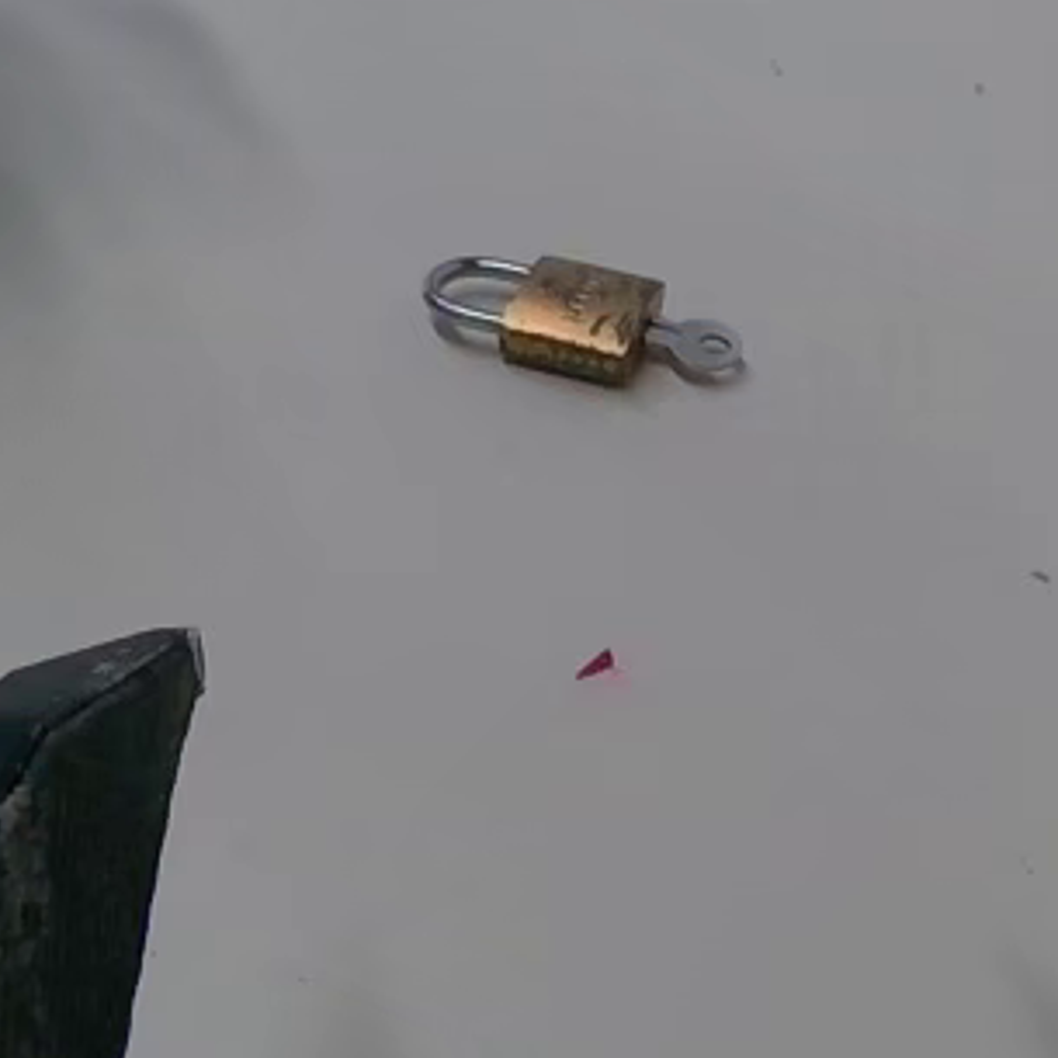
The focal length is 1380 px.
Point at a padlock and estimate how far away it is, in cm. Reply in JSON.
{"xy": [574, 317], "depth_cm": 23.4}
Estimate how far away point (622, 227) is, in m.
0.269
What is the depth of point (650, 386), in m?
0.236
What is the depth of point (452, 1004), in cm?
15.6
